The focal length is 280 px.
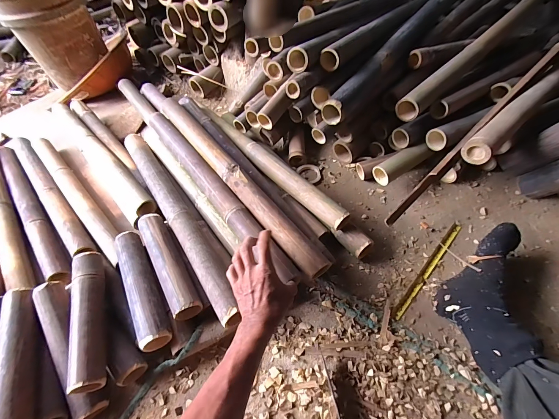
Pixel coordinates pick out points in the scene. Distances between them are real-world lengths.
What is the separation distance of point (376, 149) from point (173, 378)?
2.504ft

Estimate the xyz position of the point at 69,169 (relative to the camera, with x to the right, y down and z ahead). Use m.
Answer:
(-0.657, -0.124, 0.865)

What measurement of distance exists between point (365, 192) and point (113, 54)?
1152 mm

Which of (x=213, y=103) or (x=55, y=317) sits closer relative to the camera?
(x=55, y=317)

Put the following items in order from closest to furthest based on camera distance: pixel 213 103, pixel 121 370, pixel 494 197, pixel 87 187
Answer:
pixel 121 370, pixel 494 197, pixel 87 187, pixel 213 103

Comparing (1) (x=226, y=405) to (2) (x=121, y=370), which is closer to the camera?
(1) (x=226, y=405)

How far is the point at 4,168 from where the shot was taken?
0.871m

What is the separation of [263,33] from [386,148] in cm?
55.6

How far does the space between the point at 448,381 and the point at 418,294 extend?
16.3 centimetres

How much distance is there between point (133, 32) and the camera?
112.0 cm

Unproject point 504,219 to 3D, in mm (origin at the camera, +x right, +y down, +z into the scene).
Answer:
(553, 25, 687)

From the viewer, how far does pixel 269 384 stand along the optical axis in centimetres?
52.6

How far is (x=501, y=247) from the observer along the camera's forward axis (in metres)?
0.558

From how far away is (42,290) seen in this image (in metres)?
0.564

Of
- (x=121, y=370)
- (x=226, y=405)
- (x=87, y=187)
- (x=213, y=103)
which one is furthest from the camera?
(x=213, y=103)

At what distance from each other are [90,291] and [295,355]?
431 mm

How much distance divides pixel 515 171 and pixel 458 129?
0.658 feet

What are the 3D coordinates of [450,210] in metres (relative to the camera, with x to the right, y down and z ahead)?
(0.441, 0.002, 0.717)

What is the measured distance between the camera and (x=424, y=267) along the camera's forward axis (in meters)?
0.638

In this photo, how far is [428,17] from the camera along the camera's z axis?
838 millimetres

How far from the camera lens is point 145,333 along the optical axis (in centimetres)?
51.0

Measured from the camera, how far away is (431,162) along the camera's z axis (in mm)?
777

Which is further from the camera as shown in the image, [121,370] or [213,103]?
[213,103]
